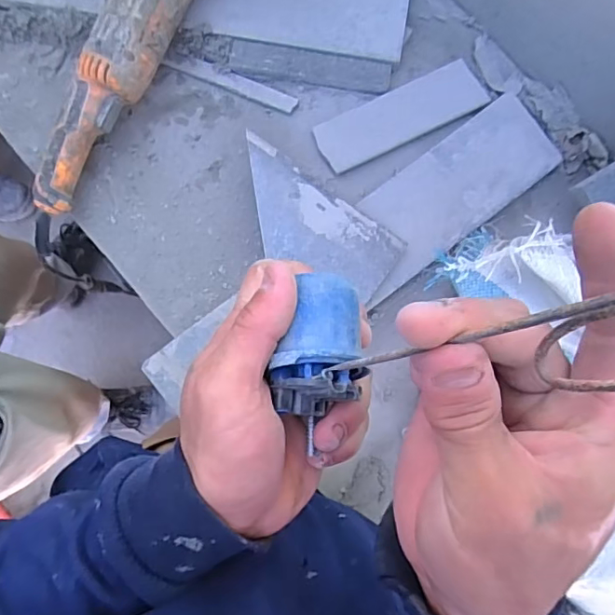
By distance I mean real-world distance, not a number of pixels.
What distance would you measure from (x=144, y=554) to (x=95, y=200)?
0.413 metres

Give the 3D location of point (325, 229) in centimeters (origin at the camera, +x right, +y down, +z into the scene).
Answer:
(1.8, -7.6, 51.0)

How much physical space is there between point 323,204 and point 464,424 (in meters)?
0.374

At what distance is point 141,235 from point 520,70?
0.435m

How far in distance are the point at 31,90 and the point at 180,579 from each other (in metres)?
0.523

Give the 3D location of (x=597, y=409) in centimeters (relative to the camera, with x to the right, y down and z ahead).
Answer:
(9.2, 3.2, 16.5)

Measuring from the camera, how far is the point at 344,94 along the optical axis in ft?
1.824

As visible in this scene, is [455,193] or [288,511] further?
[455,193]

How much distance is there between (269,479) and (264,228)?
328mm

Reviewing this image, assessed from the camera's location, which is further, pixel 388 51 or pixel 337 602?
pixel 388 51

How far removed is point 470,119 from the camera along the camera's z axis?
1.772 feet

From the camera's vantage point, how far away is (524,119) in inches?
21.20

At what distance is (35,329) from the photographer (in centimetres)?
122.3

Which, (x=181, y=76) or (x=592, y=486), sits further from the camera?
(x=181, y=76)

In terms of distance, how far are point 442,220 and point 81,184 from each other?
0.372m

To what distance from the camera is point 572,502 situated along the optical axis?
16.1cm

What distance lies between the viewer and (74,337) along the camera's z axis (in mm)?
1256

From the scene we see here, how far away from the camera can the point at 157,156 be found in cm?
54.8

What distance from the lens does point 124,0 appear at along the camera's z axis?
0.470 m

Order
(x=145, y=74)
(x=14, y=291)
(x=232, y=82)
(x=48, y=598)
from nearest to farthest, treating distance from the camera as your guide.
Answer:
(x=48, y=598)
(x=145, y=74)
(x=232, y=82)
(x=14, y=291)

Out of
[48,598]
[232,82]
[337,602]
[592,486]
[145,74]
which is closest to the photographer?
[592,486]

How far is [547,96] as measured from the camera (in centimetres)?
54.4

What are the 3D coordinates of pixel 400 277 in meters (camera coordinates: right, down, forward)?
(0.094, -0.031, 0.530)
